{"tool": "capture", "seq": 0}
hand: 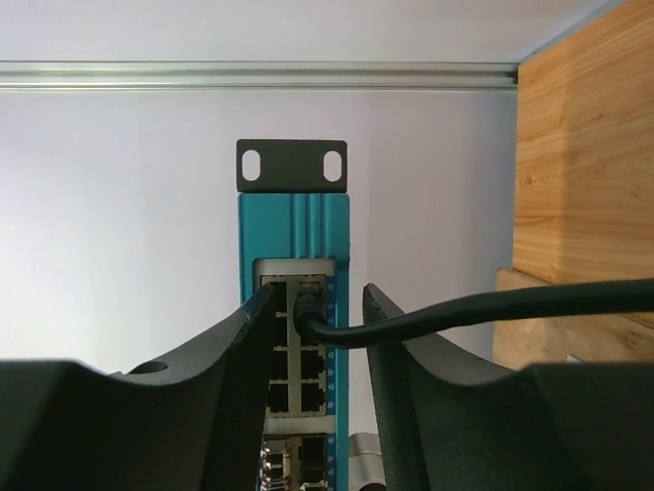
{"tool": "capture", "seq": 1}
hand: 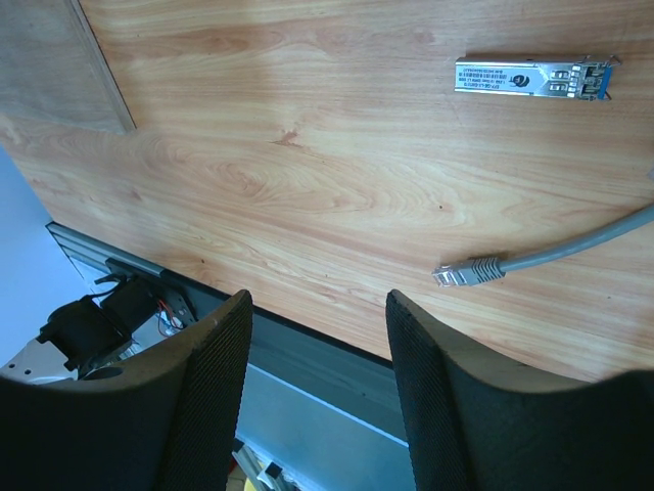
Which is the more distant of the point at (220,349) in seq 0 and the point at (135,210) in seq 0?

the point at (135,210) in seq 0

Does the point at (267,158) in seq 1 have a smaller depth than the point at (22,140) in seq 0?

yes

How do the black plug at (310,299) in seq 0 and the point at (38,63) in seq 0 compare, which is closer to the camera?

the black plug at (310,299) in seq 0

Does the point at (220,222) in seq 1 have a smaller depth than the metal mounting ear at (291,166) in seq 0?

no

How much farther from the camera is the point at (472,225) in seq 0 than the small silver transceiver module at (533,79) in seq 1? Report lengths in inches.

17.3 inches

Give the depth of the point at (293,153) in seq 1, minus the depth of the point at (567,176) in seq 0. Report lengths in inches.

-6.2 inches

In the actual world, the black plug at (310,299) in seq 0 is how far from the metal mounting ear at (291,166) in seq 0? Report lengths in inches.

2.0 inches

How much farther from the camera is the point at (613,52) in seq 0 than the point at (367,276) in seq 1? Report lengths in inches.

2.2 inches

